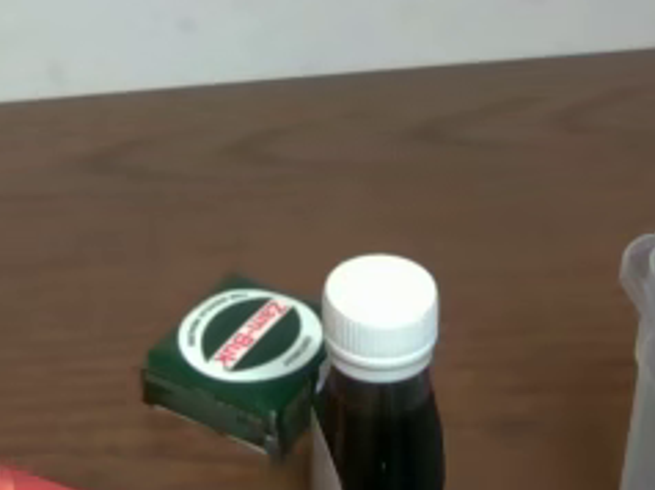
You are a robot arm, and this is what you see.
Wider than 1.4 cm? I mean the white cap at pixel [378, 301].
Yes

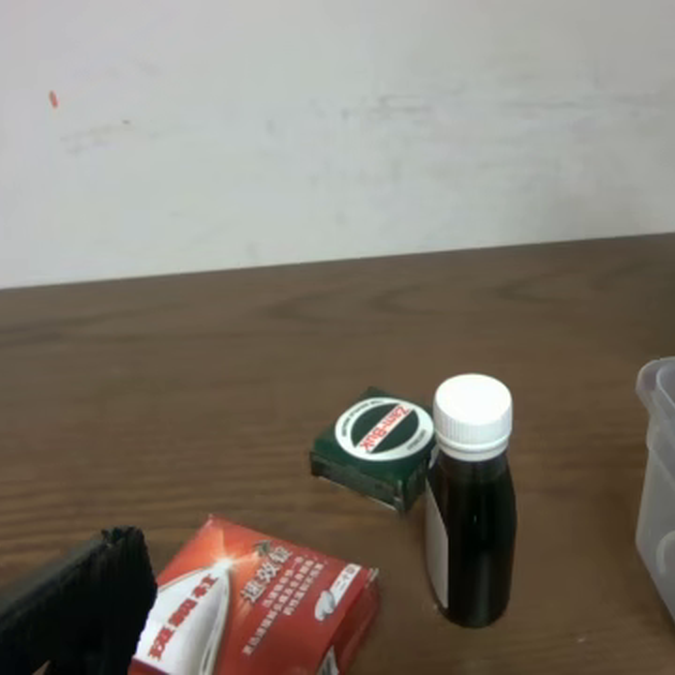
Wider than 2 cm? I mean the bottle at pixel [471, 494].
Yes

